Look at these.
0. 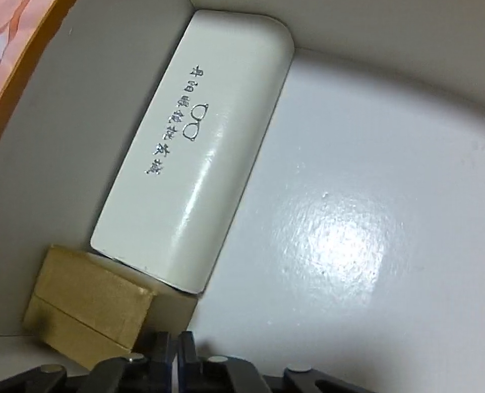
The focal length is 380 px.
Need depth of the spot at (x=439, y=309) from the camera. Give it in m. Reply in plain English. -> Measured from the camera, the spot at (x=439, y=309) is 0.160 meters away.
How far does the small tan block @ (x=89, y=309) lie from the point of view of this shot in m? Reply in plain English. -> The small tan block @ (x=89, y=309) appears at a camera distance of 0.130 meters.
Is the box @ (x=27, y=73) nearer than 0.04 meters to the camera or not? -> No.
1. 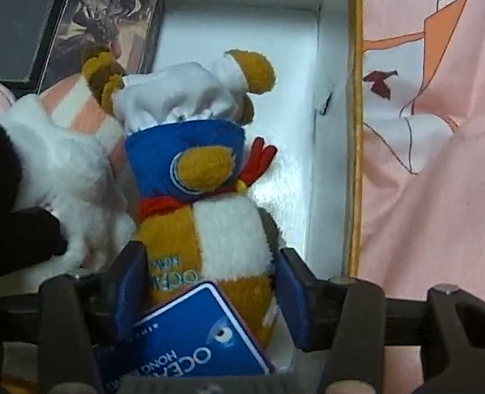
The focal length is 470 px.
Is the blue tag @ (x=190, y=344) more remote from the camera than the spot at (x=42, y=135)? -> No.
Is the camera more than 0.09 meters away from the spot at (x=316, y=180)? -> Yes.
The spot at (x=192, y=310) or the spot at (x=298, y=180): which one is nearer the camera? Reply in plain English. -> Of the spot at (x=192, y=310) and the spot at (x=298, y=180), the camera is closer to the spot at (x=192, y=310).
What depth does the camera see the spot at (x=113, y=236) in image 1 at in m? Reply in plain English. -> Seen from the camera, the spot at (x=113, y=236) in image 1 lies at a depth of 0.173 meters.
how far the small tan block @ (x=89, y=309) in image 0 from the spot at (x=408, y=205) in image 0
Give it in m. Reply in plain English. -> The small tan block @ (x=89, y=309) in image 0 and the spot at (x=408, y=205) in image 0 sit about 0.156 meters from each other.
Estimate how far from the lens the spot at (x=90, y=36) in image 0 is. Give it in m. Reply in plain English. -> From where the picture was taken, the spot at (x=90, y=36) in image 0 is about 0.134 meters away.
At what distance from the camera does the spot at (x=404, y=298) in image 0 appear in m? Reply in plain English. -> The spot at (x=404, y=298) in image 0 sits 0.166 meters from the camera.
